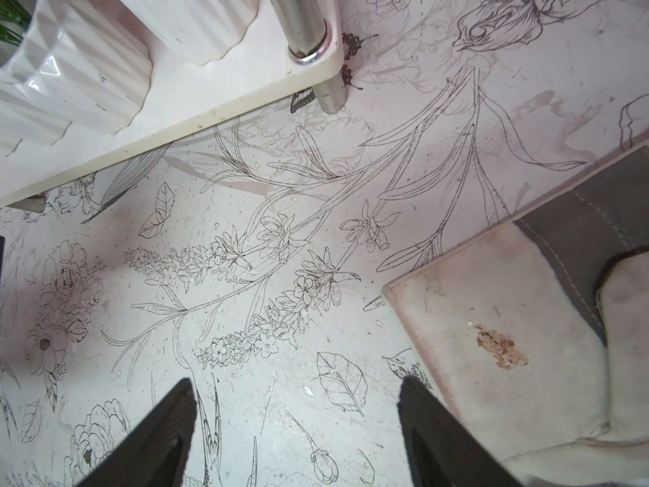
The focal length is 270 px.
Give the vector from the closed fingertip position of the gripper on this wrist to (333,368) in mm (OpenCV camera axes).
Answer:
(16, 41, 120)

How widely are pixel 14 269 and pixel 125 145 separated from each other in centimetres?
35.6

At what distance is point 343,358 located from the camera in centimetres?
21.4

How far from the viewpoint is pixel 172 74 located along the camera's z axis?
219mm

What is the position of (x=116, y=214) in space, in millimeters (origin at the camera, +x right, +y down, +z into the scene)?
(-261, -34, 314)

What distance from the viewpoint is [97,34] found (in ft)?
0.598

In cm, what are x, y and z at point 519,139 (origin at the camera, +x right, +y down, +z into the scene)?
(12.8, -6.5, 19.7)

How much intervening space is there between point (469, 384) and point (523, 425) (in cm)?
3.1

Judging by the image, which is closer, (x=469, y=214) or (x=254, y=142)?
(x=469, y=214)

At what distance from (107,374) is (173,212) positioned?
7.45 inches

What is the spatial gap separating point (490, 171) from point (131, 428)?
393 mm

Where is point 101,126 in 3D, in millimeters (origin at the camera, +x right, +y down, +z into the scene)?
(-200, -97, 223)

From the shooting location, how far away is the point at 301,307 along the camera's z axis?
228mm

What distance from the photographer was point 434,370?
0.637ft

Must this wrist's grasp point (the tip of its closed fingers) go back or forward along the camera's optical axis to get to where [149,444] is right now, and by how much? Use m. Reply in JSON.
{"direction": "back", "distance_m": 0.031}

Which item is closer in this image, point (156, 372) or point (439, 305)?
point (439, 305)

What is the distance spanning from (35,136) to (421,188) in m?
0.377

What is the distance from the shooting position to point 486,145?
0.664 feet

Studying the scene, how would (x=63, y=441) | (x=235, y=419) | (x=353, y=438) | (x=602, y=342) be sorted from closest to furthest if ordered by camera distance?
(x=602, y=342) → (x=353, y=438) → (x=235, y=419) → (x=63, y=441)

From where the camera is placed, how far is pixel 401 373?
202 mm

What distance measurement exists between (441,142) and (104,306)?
387mm

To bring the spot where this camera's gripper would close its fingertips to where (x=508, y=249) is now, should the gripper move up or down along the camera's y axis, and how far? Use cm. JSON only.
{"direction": "up", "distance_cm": 4.6}

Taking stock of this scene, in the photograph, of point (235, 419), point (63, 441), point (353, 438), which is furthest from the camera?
point (63, 441)

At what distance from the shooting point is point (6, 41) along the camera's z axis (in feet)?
0.557

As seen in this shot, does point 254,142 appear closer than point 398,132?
No

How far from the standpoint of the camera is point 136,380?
10.73 inches

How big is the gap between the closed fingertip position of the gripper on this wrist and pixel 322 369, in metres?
0.129
